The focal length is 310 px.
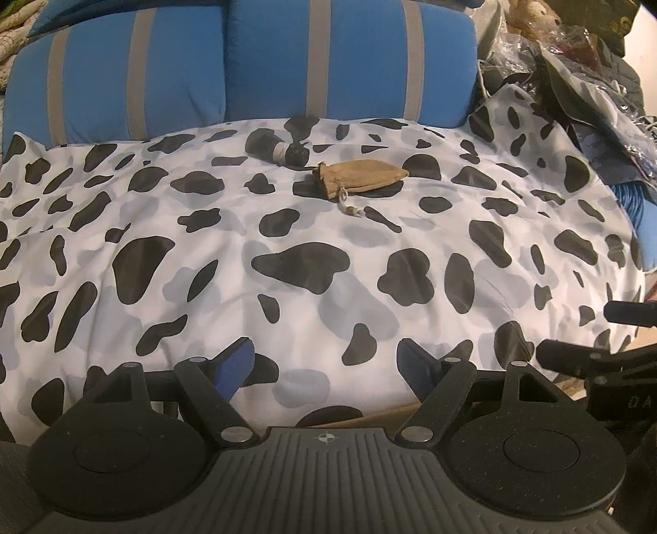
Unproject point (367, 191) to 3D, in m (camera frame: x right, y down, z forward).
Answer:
(0.062, -0.123, 0.443)

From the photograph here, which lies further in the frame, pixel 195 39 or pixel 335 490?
pixel 195 39

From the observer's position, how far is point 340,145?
0.530 meters

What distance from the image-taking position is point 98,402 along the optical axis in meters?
0.064

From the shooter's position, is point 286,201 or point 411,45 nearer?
point 286,201

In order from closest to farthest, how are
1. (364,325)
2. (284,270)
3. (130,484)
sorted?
(130,484) → (364,325) → (284,270)

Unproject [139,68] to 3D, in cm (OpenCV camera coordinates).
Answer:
(-38.2, -42.2, 43.2)

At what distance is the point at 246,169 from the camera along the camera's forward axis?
1.506ft

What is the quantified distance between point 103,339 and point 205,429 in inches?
10.37

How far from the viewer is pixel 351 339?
283 mm

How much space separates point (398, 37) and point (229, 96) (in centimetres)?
39.7

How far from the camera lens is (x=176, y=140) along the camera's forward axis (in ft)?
1.749

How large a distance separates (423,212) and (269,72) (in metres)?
0.432

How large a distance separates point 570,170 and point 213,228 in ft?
2.201

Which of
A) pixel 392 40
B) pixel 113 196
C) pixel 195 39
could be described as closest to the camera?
pixel 113 196

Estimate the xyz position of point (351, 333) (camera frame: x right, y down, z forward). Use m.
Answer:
(0.024, 0.056, 0.286)

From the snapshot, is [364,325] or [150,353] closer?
[150,353]

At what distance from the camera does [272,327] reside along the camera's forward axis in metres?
0.274

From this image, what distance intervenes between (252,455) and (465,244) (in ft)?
1.268

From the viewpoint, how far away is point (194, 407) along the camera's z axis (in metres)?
0.068

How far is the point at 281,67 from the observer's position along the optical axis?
522 millimetres

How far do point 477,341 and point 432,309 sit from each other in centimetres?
6.7

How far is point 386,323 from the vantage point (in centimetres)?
29.6
